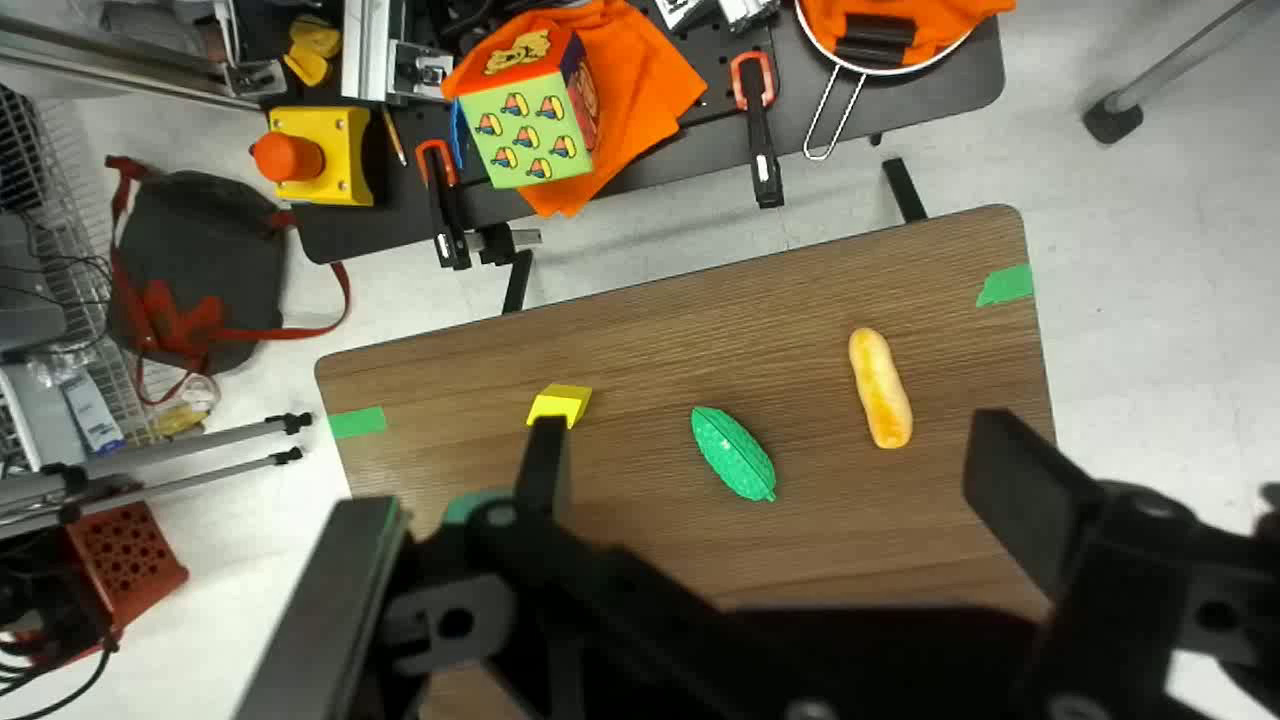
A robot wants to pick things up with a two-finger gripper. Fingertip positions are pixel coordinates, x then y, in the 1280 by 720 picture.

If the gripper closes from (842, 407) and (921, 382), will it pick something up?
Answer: Yes

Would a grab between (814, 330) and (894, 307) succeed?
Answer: No

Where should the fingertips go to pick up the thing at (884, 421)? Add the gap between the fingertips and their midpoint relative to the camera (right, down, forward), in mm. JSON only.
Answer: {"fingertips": [[845, 396], [912, 375]], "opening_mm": 54, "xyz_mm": [189, 19, 594]}

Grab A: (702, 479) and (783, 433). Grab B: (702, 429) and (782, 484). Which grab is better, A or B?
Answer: A

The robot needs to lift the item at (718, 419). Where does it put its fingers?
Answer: [[708, 469], [762, 426]]

